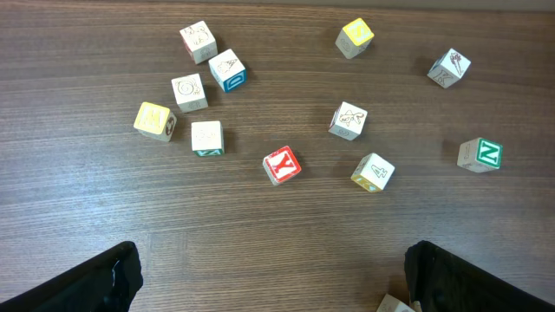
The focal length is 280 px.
To swap the pale wooden cube at [449, 68] and the plain cube at [228, 70], which way should someone at the camera slide the pale wooden cube at [449, 68], left or right?
left

If I nudge the plain cube at [228, 70] closer to the pale wooden cube at [449, 68], which way does it travel in the photo, right or left?
right

Suppose the image is a map with north at the top. Is the red-marked cube at [280, 163] north of the plain cube at [228, 70]?
no

